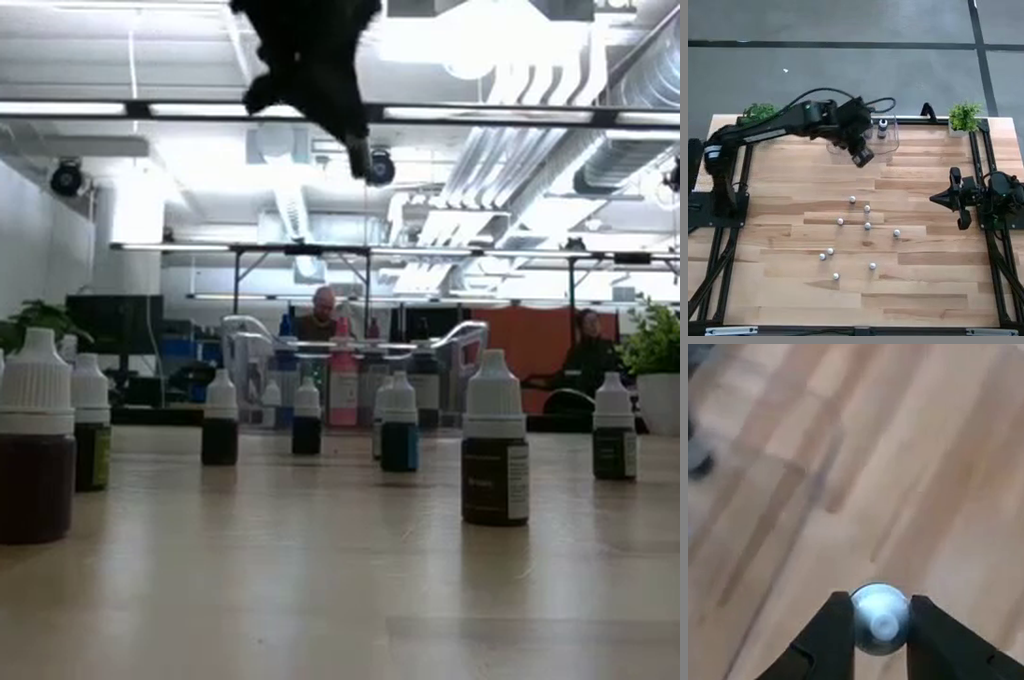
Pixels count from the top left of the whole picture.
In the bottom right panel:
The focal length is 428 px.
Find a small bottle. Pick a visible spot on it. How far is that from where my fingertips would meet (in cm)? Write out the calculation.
Where the fingertips would meet: pixel (892, 619), depth: about 11.0 cm
Small bottle: pixel (882, 620), depth: about 9.8 cm
Forward = object depth - fingertip depth = 9.8 - 11.0 = -1.2 cm
Right of the fingertips: about -0.3 cm
Down from the fingertips: about -0.2 cm
Distance = sqrt(forward^2 + right^2 + down^2) = sqrt((-1.2)^2 + (-0.3)^2 + (-0.2)^2) = 1.3 cm
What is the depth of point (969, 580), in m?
0.36
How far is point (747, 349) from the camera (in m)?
0.41
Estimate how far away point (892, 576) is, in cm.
36.2
